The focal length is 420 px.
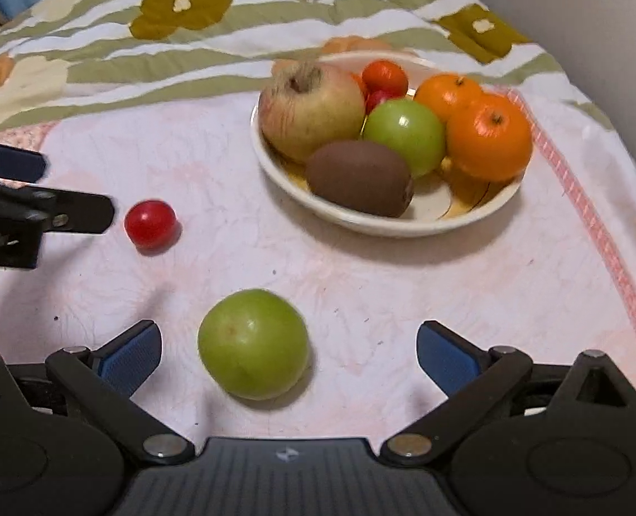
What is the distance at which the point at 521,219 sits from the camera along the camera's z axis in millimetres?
277

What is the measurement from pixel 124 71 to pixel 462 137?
726 millimetres

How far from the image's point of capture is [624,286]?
0.244 meters

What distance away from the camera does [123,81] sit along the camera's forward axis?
0.698 metres

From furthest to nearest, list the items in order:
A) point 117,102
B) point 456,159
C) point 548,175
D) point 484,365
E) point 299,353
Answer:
point 117,102 → point 548,175 → point 456,159 → point 299,353 → point 484,365

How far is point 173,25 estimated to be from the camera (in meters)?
0.784

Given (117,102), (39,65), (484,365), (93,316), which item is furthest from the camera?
(39,65)

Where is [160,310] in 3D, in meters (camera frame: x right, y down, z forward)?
(-0.094, 0.033, 0.236)

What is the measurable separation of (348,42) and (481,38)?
30.8cm

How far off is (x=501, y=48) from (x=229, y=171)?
28.56 inches

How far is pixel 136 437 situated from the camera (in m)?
0.057

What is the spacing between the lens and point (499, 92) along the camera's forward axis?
1.212ft

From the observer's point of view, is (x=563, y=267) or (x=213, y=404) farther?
(x=563, y=267)

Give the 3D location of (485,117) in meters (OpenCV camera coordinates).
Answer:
(0.105, -0.085, 0.233)

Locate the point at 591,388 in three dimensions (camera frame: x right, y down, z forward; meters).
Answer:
(0.063, 0.031, 0.077)

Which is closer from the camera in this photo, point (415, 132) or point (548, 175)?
point (415, 132)

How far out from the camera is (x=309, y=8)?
0.769 m

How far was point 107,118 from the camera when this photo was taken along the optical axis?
0.344 meters

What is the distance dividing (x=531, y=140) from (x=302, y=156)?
0.497ft

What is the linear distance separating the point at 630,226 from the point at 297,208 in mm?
266

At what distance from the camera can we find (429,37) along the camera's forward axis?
2.418 ft

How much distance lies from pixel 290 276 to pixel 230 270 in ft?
0.124

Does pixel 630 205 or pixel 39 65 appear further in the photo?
pixel 39 65
